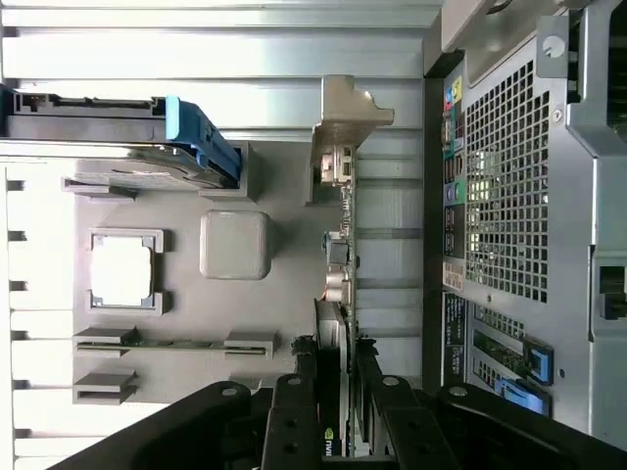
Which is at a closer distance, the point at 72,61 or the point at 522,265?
the point at 522,265

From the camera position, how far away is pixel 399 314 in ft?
1.01

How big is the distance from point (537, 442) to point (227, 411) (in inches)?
2.73

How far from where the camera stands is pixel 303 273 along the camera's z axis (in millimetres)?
302

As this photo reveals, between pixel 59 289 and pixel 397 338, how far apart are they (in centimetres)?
27.6

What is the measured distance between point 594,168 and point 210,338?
266mm

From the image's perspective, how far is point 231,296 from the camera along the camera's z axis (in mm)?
301

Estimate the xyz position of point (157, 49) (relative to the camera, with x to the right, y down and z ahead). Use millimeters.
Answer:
(-124, -153, 306)

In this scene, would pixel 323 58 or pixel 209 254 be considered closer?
pixel 209 254

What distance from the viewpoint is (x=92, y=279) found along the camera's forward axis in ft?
0.94

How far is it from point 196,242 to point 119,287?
0.214ft

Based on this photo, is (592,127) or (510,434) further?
(592,127)

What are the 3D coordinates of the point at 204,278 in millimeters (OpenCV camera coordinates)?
(-84, 30, 301)

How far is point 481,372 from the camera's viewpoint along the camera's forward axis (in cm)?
26.1

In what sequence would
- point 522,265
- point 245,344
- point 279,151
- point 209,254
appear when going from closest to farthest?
point 209,254 → point 522,265 → point 245,344 → point 279,151

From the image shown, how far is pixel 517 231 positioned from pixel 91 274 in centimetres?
28.6

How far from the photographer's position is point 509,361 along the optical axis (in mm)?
203

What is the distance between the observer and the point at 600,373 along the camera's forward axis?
14.0 cm

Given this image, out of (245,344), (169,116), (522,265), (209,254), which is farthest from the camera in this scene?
(245,344)

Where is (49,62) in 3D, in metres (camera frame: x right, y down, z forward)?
(-0.213, -0.144, 0.309)

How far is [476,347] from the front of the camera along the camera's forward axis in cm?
27.0

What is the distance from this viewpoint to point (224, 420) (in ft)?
0.31

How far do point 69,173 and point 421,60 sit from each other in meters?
0.26
